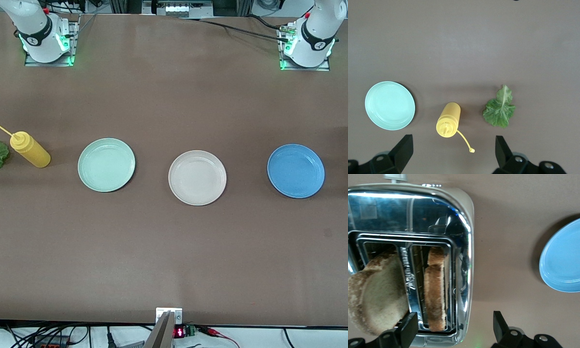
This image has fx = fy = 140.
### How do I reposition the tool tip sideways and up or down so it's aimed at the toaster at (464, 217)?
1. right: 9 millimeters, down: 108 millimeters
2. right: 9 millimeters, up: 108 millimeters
2.

